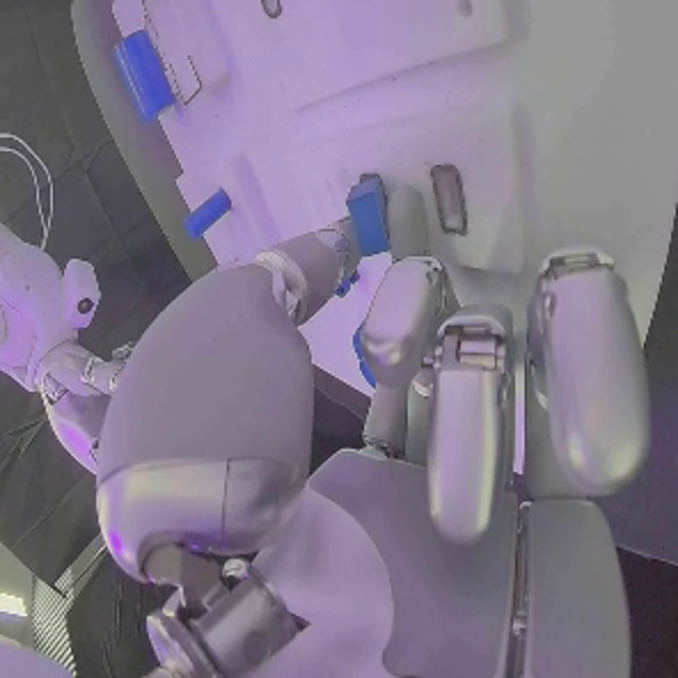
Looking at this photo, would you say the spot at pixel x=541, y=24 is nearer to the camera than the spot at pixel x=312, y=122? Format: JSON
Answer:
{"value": true}
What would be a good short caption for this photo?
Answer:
A robotic hand works among small blue pieces.
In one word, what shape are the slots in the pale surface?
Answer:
Oblong
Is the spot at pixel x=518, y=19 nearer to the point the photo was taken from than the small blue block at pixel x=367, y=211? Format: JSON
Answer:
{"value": true}
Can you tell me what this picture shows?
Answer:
A grey robotic hand with jointed fingers reaches over a pale surface with slots and several blue pieces, with a dark floor around it.
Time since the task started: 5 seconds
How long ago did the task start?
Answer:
5 seconds ago
